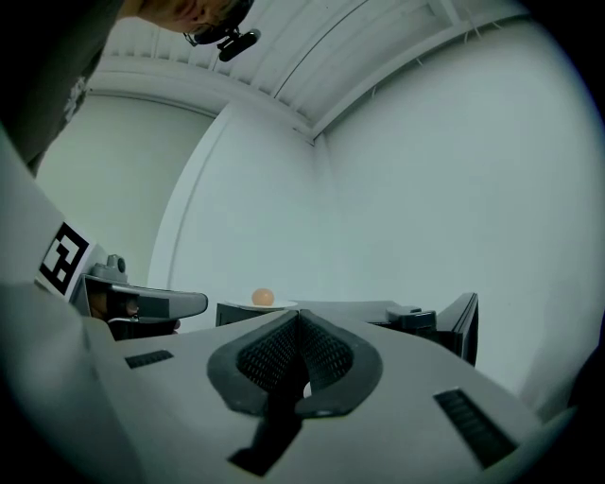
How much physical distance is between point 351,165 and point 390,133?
414mm

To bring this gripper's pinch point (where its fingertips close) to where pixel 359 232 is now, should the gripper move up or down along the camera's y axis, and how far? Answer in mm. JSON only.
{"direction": "up", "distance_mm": 112}

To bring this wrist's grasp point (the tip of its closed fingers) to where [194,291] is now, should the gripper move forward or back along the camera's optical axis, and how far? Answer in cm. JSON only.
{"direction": "forward", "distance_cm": 44.3}

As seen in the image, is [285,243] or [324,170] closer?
[285,243]

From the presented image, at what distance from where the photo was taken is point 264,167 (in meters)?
1.004

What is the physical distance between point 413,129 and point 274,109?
1.346 metres

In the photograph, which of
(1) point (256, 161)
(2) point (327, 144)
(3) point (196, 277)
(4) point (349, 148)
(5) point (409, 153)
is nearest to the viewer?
(3) point (196, 277)

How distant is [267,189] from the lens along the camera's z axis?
37.97 inches

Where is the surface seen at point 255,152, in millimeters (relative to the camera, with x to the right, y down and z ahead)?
(-362, -692, 993)

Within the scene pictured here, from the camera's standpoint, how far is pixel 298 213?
107.5cm

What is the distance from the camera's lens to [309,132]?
4.915 feet

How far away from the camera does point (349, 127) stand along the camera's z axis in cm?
118.6

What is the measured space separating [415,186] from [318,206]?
0.767m

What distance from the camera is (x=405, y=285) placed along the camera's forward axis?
0.669 meters

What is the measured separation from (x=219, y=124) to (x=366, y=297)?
1643 millimetres

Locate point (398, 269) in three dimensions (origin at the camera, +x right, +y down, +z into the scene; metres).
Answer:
(0.550, 0.167, 0.715)

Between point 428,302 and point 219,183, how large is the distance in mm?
1331

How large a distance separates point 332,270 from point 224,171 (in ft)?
3.257

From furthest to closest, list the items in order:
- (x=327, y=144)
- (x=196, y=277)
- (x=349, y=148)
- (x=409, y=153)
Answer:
(x=327, y=144) → (x=349, y=148) → (x=409, y=153) → (x=196, y=277)

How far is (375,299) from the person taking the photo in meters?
0.767

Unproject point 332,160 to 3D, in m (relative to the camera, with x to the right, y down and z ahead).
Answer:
(0.305, -0.804, 1.304)

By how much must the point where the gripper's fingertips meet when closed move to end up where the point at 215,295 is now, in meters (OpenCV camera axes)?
(-0.410, 0.211, 0.496)

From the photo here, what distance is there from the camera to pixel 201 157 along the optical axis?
28.10 inches

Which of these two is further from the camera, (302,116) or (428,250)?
(302,116)

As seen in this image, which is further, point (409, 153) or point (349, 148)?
point (349, 148)

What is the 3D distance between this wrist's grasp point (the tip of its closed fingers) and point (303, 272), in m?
0.858

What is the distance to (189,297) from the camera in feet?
0.404
